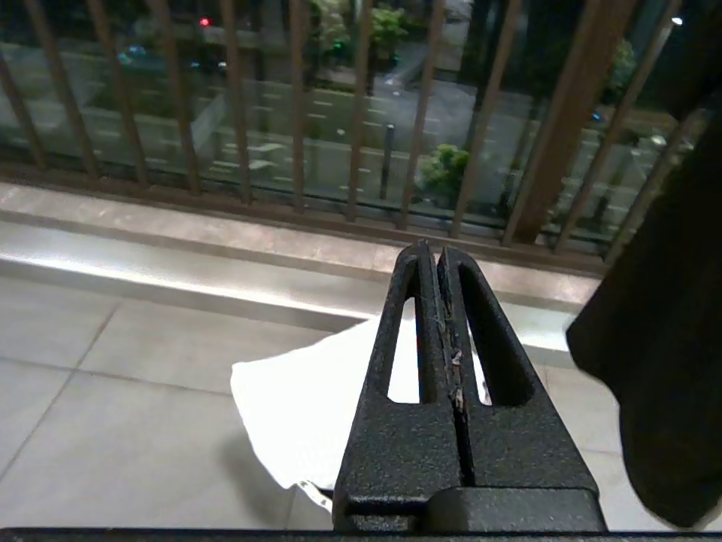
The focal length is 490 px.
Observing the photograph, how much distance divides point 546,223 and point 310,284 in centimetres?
60.9

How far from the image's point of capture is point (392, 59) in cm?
94.0

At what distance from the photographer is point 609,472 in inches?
44.23

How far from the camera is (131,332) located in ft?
4.379

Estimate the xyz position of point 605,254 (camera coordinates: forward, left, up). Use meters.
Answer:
(1.151, -0.600, 0.041)

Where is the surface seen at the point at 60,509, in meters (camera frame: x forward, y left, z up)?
(1.028, 0.604, -0.481)

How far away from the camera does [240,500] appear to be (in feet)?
3.451

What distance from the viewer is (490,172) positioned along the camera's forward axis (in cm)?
108.8

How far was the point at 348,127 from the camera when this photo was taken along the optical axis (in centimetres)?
105.6

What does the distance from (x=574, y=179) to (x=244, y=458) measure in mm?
969

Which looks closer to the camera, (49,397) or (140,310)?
(49,397)

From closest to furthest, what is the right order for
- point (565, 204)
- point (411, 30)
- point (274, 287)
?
point (411, 30)
point (565, 204)
point (274, 287)

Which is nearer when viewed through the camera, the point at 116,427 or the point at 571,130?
the point at 571,130

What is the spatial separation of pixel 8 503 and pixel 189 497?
34.8 cm

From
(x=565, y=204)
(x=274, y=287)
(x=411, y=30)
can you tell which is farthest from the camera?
(x=274, y=287)

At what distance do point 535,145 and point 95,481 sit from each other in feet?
3.808

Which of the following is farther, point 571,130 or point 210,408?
point 210,408

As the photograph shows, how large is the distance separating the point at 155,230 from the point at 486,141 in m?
0.804

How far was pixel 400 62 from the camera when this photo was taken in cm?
94.1

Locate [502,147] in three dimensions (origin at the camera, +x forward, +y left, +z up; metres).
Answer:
(1.040, -0.310, 0.268)

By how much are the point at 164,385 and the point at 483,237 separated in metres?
0.864

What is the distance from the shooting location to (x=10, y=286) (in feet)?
4.653

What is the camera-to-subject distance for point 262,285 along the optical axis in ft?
4.299
